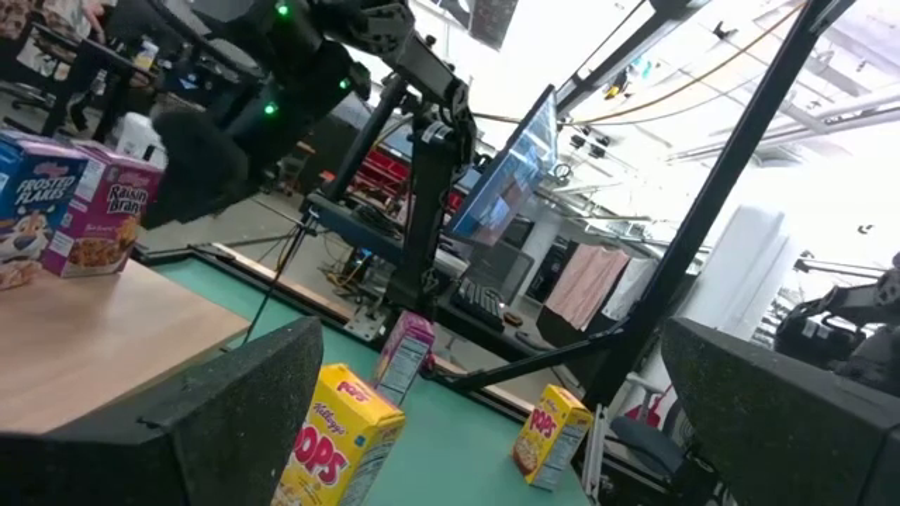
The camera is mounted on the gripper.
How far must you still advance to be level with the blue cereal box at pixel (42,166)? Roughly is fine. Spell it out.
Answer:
Ten inches
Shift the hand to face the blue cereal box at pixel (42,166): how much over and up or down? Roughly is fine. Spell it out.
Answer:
Thirteen inches left / zero inches up
